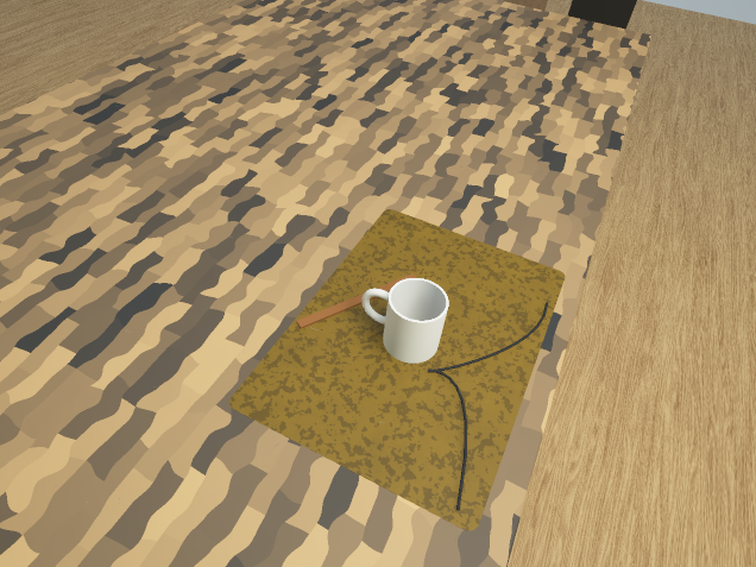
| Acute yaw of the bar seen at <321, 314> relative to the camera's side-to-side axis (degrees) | 32 |
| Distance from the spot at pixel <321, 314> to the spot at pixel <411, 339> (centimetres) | 14.1 |
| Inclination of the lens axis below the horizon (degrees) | 46 |
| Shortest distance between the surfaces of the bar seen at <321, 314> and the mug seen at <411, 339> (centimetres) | 3.7 |
